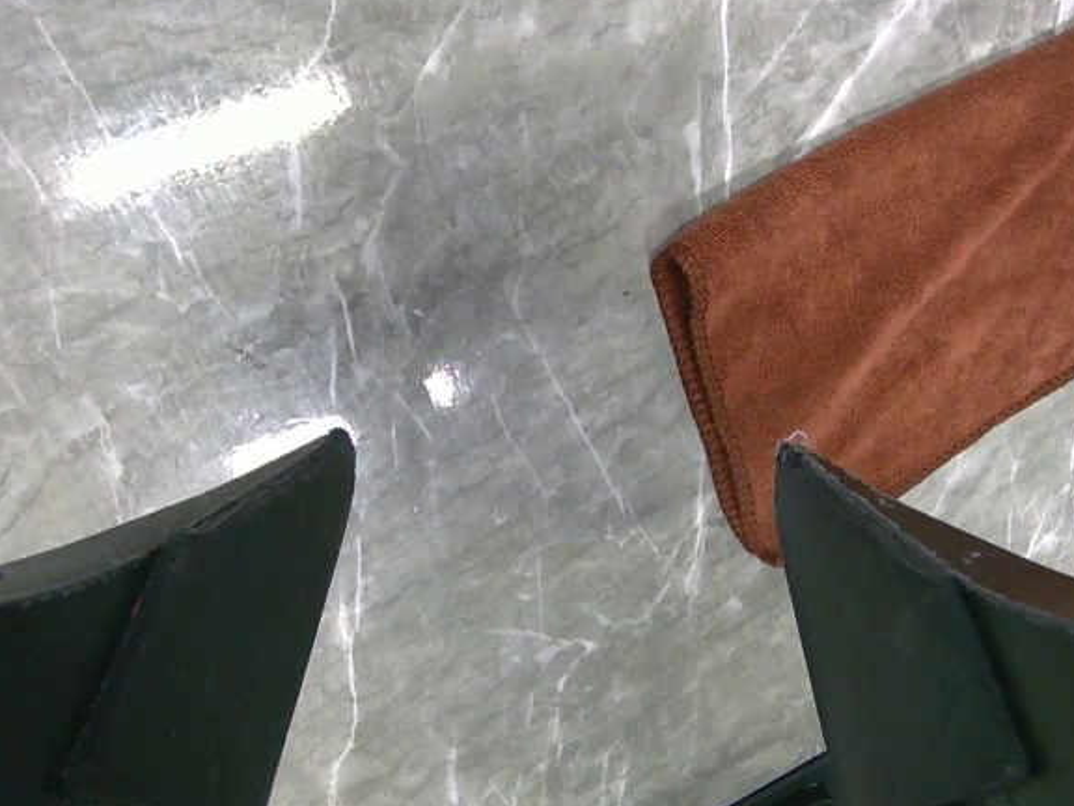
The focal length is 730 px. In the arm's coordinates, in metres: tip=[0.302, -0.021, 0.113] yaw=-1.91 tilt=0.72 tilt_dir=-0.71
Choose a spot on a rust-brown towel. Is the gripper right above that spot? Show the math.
Rust-brown towel: at (914, 280)
Spot straight below the gripper: (481, 356)
Offset right in the picture ≈ 0.168 m
Offset up in the picture ≈ 0.023 m
Picture right, in the arm's axes = (cos(yaw), sin(yaw)) = (cos(-1.91), sin(-1.91)) = (-0.333, -0.943)
Picture up, in the arm's axes = (-sin(yaw), cos(yaw)) = (0.943, -0.333)
Move = offset right × picture right + offset up × picture up = 0.168 × (-0.333, -0.943) + 0.023 × (0.943, -0.333) = (-0.034, -0.166) m
Goal = tip + move = (0.302, -0.021) + (-0.034, -0.166) = (0.268, -0.187) m
Length of the move = √((-0.034)² + (-0.166)²) = 0.169 m
Lined up (within 0.02 m)? 0.169 ≥ 0.02, so no
